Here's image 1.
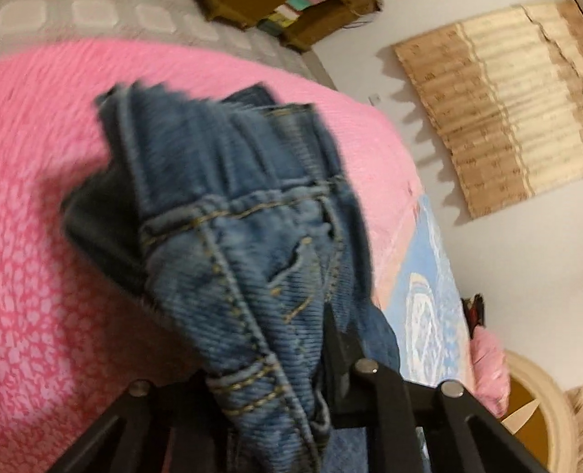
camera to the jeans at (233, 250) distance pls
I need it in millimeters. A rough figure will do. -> about 67 mm
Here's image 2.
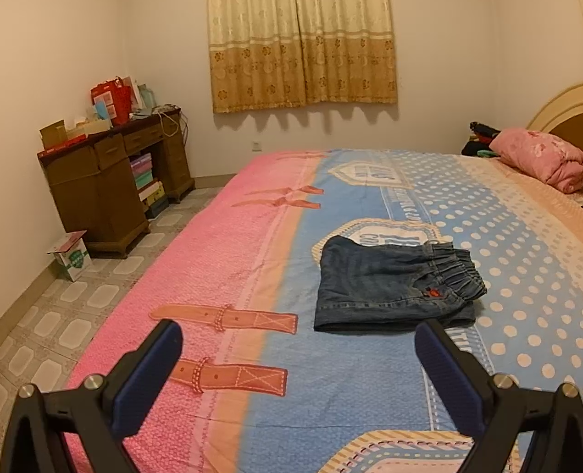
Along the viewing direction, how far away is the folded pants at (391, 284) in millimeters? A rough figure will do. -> about 507 mm
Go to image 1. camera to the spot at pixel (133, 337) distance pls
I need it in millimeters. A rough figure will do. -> about 96 mm
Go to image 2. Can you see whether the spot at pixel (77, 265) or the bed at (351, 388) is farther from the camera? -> the spot at pixel (77, 265)
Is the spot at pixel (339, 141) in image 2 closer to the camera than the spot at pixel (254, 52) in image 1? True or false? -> false
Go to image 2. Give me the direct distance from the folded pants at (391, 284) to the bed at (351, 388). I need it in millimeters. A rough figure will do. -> about 220 mm
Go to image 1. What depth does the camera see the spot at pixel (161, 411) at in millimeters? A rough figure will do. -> about 61 mm
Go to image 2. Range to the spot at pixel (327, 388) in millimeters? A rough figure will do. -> about 363 mm
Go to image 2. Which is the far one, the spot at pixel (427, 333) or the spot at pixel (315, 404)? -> the spot at pixel (315, 404)
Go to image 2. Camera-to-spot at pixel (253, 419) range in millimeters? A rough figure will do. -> about 327 mm
